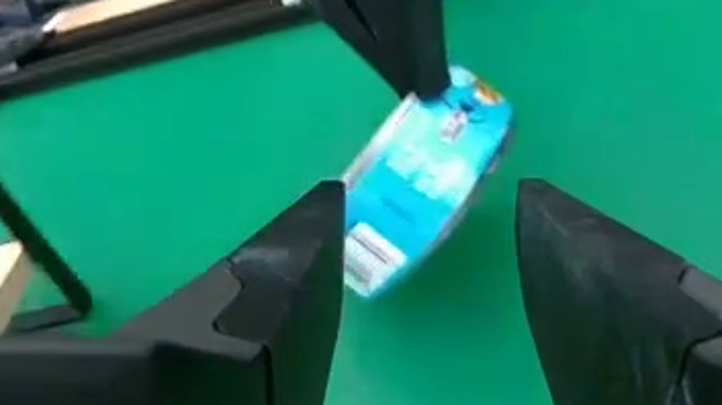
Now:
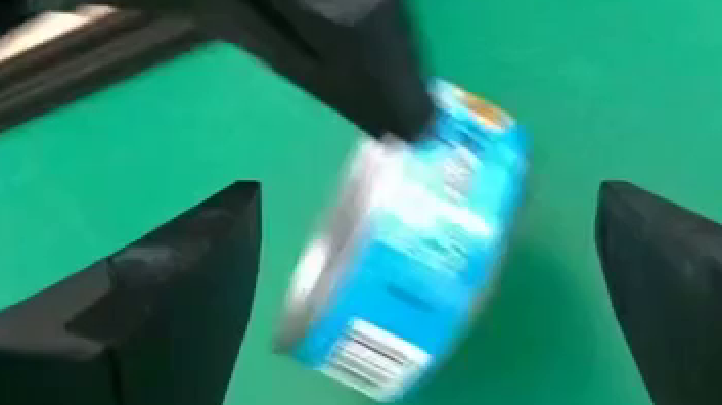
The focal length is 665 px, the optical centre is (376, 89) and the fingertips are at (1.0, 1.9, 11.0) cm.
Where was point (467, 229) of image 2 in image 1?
[450, 169]
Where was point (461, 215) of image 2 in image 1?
[448, 158]
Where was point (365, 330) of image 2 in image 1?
[363, 230]
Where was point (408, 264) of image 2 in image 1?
[402, 185]
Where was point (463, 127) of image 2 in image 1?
[464, 97]
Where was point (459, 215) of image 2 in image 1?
[446, 157]
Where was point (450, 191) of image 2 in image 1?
[444, 138]
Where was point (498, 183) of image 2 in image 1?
[479, 140]
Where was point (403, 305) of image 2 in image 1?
[394, 215]
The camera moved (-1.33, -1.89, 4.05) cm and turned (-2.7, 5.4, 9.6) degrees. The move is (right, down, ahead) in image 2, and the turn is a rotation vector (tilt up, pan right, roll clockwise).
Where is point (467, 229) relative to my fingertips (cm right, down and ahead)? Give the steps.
In image 1: (450, 169)
Lens distortion: small
Without the rotation = (450, 169) rotated by (2.7, -5.4, -9.6) degrees = (397, 129)
Shift in y = 129 - 229 = -100 px
Pixels from centre = 129 - 89 = 40 px
Depth = (focal length * move down - pixels from centre * move ahead) / shift = (665 * (-1.89) - 40 * 4.05) / (-100) = (-1256.85 - 162) / (-100) = -1418.85 / (-100) = 14.2 cm
Right of the camera = (x - centre x) * depth / focal length = (467 - 376) * 14.2 / 665 = 1.9 cm
Down from the camera = (y - centre y) * depth / focal length = (229 - 89) * 14.2 / 665 = 3.0 cm
Offset = (right, down, depth) - fingertips = (1.9, 3.0, 14.2) - (1.0, 1.9, 11.0) = (0.9, 1.1, 3.2) cm
Between the fingers? no
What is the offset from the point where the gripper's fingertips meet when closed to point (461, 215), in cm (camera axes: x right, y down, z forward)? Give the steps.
In image 1: (448, 158)
Lens distortion: small
Without the rotation = (448, 158) rotated by (2.7, -5.4, -9.6) degrees = (393, 119)
Shift in y = 119 - 215 = -96 px
Pixels from centre = 119 - 89 = 30 px
Depth = (focal length * move down - pixels from centre * move ahead) / shift = (665 * (-1.89) - 30 * 4.05) / (-96) = (-1256.85 - 121.5) / (-96) = -1378.35 / (-96) = 14.4 cm
Right of the camera = (x - centre x) * depth / focal length = (461 - 376) * 14.4 / 665 = 1.8 cm
Down from the camera = (y - centre y) * depth / focal length = (215 - 89) * 14.4 / 665 = 2.7 cm
Offset = (right, down, depth) - fingertips = (1.8, 2.7, 14.4) - (1.0, 1.9, 11.0) = (0.8, 0.8, 3.4) cm
Between the fingers? no
